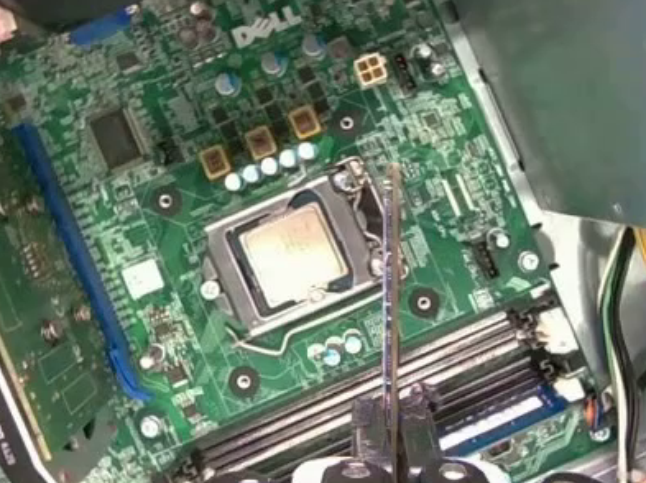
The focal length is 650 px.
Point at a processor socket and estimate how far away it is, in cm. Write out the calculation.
Position in the image: (290, 257)
Opposite edges: (273, 198), (325, 307)
Size in the image = sqrt((325 - 273)**2 + (307 - 198)**2) = 121 px
Physical size ~ 4.6 cm
Depth = focal length * physical size / size in the image = 650 * 4.6 / 121 = 24.7 cm
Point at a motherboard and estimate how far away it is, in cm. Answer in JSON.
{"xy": [143, 188], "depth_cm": 25.0}
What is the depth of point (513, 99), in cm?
24.1
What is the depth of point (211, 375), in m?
0.25
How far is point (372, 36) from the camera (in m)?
0.25
